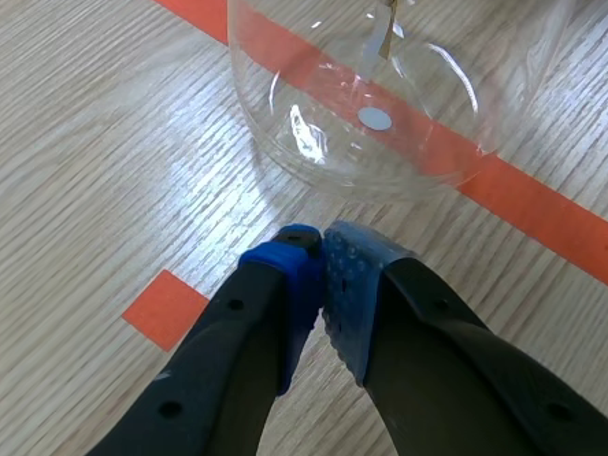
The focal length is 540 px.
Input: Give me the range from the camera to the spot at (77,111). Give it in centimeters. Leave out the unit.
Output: 20.1
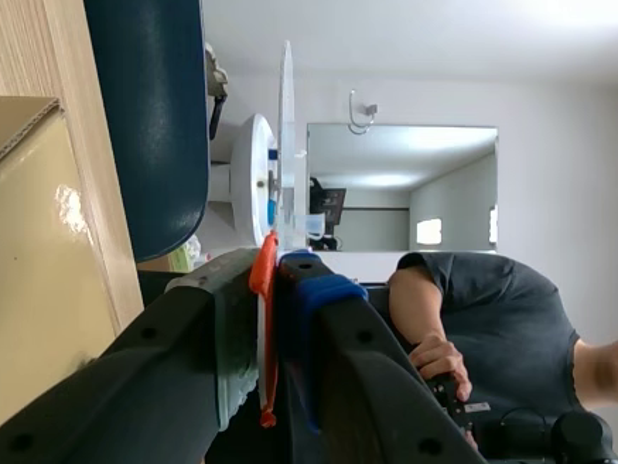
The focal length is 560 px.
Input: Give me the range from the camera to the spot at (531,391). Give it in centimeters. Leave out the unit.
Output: 105.9
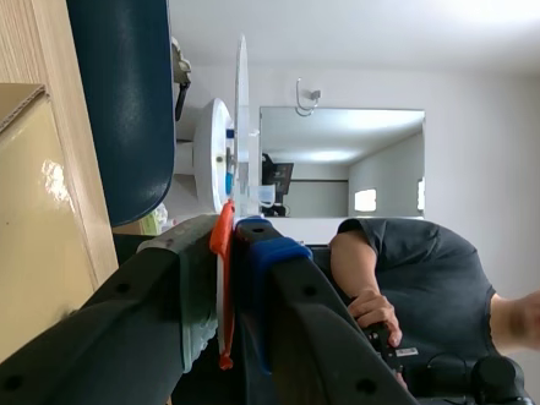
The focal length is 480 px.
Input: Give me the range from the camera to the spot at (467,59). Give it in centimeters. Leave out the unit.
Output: 254.8
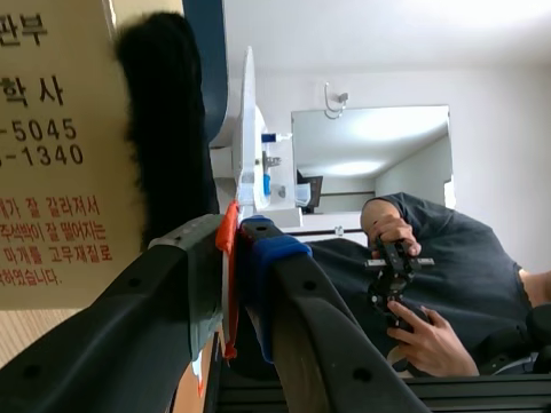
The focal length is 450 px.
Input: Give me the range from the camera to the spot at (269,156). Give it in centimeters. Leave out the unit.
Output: 272.1
